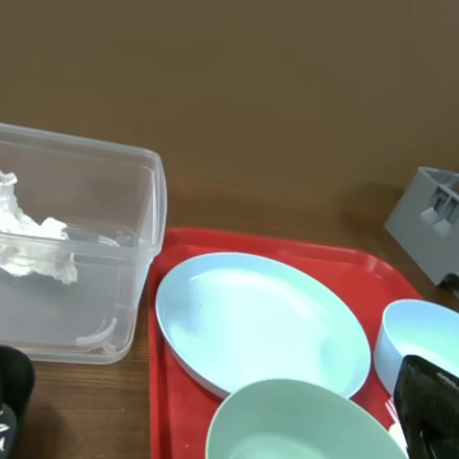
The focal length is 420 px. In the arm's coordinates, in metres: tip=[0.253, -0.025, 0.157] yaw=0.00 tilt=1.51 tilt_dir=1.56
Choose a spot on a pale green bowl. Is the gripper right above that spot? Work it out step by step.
Pale green bowl: at (283, 420)
Going straight down, the gripper lands: below the image
Offset right in the image ≈ 0.089 m
Offset up in the image ≈ 0.107 m
Image right, in the arm's axes = (cos(yaw), sin(yaw)) = (cos(0.00), sin(0.00)) = (1.000, 0.000)
Image up, in the arm's axes = (-sin(yaw), cos(yaw)) = (0.000, 1.000)
Move = offset right × image right + offset up × image up = 0.089 × (1.000, 0.000) + 0.107 × (0.000, 1.000) = (0.089, 0.107) m
New position = tip + move = (0.253, -0.025) + (0.089, 0.107) = (0.342, 0.082) m
Distance to move = √(0.089² + 0.107²) = 0.139 m
Lined up (within 0.02 m)? 0.139 ≥ 0.02, so no
